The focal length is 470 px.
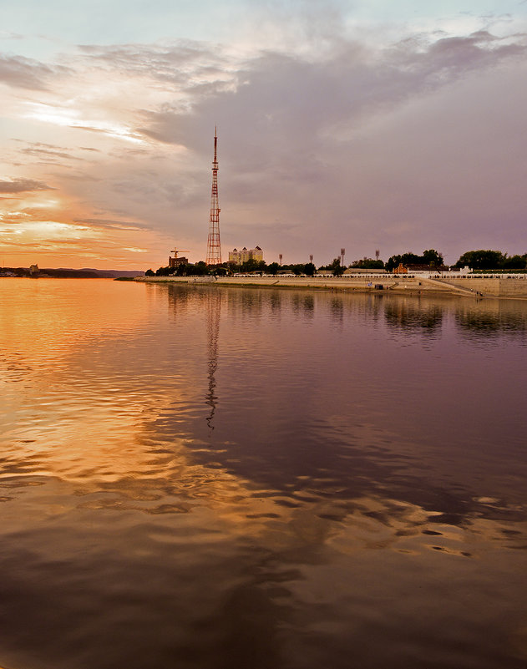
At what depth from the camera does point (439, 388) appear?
20312 mm

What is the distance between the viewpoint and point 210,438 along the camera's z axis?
13.6 metres

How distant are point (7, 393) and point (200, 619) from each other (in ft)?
48.3

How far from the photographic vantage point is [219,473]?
1107 centimetres

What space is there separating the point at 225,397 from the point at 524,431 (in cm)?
1020

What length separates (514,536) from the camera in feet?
27.8

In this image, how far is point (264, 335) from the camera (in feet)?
121

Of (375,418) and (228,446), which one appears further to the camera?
(375,418)

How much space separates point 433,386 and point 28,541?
17.2 m

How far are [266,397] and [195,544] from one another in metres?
10.5

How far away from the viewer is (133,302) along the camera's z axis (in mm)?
79000

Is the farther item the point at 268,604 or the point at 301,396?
the point at 301,396

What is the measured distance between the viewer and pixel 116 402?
1692cm

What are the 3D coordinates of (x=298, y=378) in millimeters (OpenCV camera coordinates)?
(1623, 2048, 21766)

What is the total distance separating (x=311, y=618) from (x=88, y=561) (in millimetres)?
3625

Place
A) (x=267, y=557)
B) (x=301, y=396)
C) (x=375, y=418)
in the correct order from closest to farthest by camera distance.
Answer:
(x=267, y=557) → (x=375, y=418) → (x=301, y=396)

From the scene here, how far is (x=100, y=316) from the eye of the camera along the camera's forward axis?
50.9m

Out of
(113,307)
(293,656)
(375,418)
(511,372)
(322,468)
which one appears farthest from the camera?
(113,307)

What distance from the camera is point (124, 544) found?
7.97m

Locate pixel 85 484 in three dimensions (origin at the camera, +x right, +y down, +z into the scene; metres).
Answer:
(-3.88, 3.28, 10.27)

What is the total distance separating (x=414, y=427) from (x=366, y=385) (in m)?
5.77

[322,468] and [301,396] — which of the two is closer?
[322,468]

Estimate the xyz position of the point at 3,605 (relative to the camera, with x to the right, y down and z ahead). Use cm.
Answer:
(-358, 374, 648)
